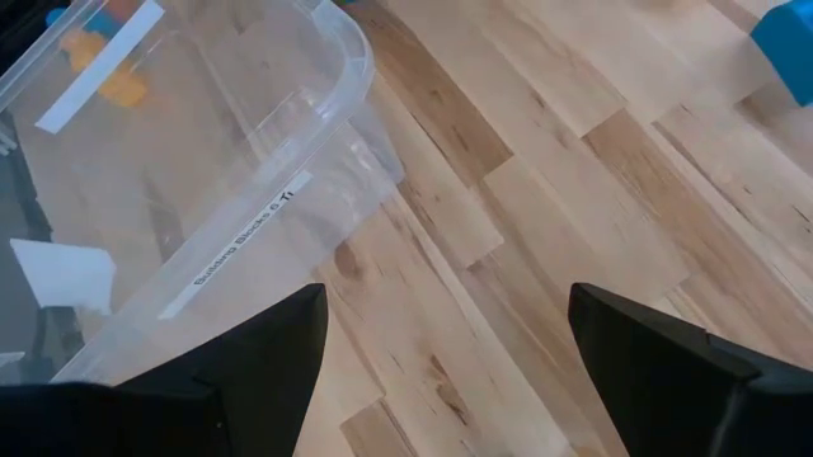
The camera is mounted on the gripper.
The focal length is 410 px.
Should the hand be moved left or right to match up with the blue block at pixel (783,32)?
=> Right.
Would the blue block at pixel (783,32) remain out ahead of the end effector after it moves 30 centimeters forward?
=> No.
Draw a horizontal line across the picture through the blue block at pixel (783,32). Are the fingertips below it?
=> Yes.
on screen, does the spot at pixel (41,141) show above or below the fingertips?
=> Above.
